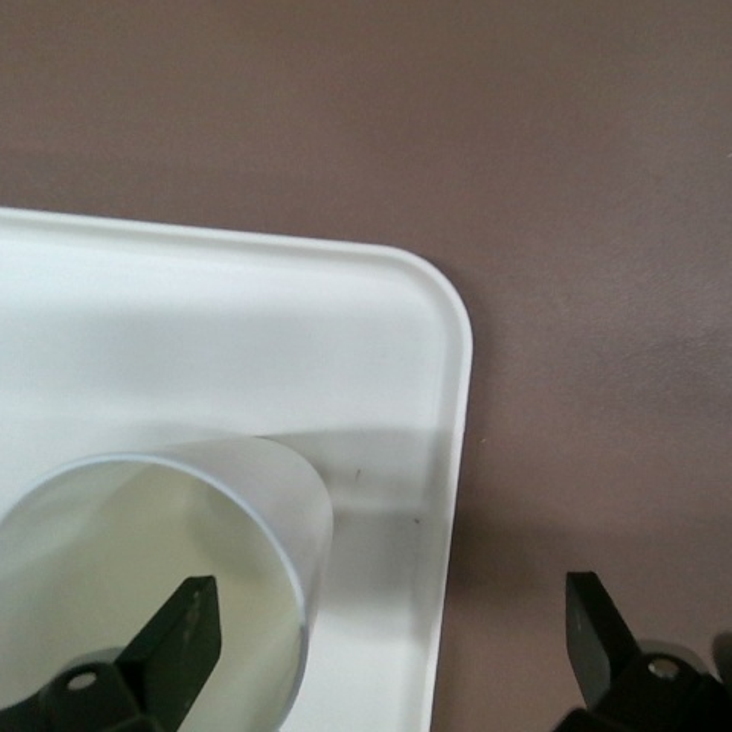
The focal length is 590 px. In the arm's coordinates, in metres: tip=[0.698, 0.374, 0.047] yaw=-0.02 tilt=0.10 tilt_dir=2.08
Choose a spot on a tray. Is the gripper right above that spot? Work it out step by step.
Tray: at (96, 334)
Spot straight below the gripper: (404, 533)
Error right in the image ≈ -0.108 m
Error up in the image ≈ 0.072 m
Image right, in the arm's axes = (cos(yaw), sin(yaw)) = (cos(-0.02), sin(-0.02)) = (1.000, -0.020)
Image up, in the arm's axes = (-sin(yaw), cos(yaw)) = (0.020, 1.000)
Move = error right × image right + error up × image up = -0.108 × (1.000, -0.020) + 0.072 × (0.020, 1.000) = (-0.107, 0.074) m
Goal = tip + move = (0.698, 0.374) + (-0.107, 0.074) = (0.591, 0.448) m
Distance to move = √((-0.107)² + 0.074²) = 0.130 m
Lined up (within 0.02 m)? 0.130 ≥ 0.02, so no
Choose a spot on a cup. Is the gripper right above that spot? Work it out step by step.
Cup: at (99, 542)
Spot straight below the gripper: (404, 533)
Error right in the image ≈ -0.084 m
Error up in the image ≈ 0.010 m
Image right, in the arm's axes = (cos(yaw), sin(yaw)) = (cos(-0.02), sin(-0.02)) = (1.000, -0.020)
Image up, in the arm's axes = (-sin(yaw), cos(yaw)) = (0.020, 1.000)
Move = error right × image right + error up × image up = -0.084 × (1.000, -0.020) + 0.010 × (0.020, 1.000) = (-0.084, 0.012) m
Goal = tip + move = (0.698, 0.374) + (-0.084, 0.012) = (0.614, 0.386) m
Distance to move = √((-0.084)² + 0.012²) = 0.085 m
Lined up (within 0.02 m)? 0.085 ≥ 0.02, so no
